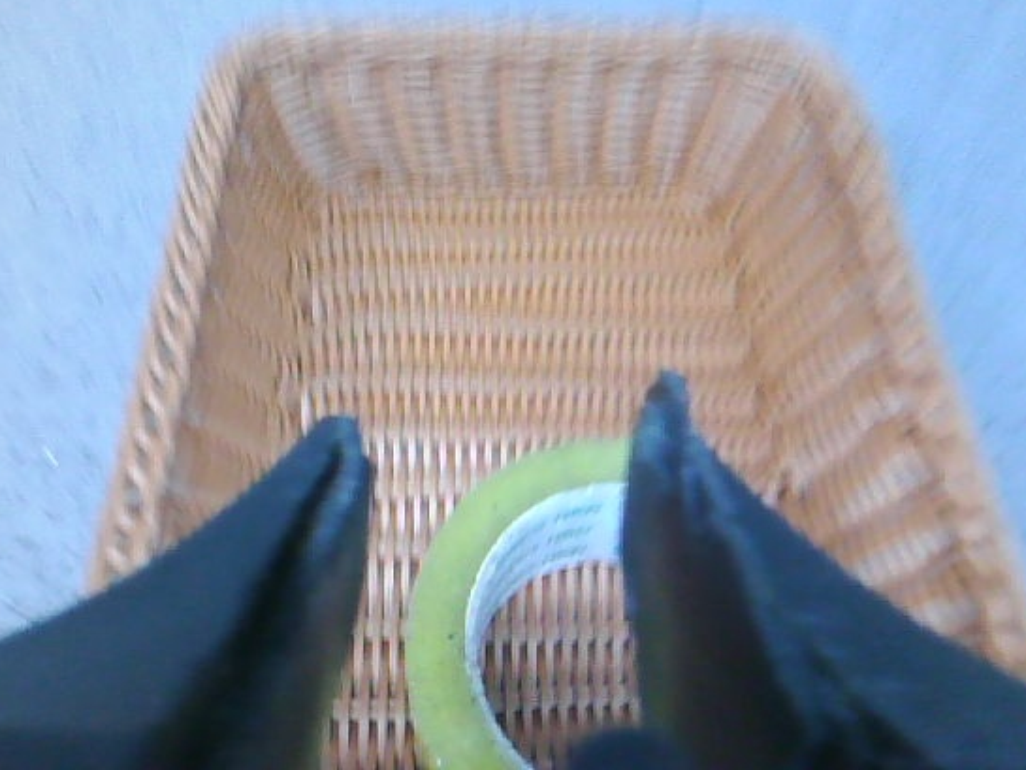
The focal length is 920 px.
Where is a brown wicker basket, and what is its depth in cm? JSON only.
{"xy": [456, 238], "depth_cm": 38.4}
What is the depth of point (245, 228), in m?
0.328
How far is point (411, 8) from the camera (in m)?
0.498
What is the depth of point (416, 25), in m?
0.369
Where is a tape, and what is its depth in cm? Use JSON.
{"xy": [543, 516], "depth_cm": 25.9}
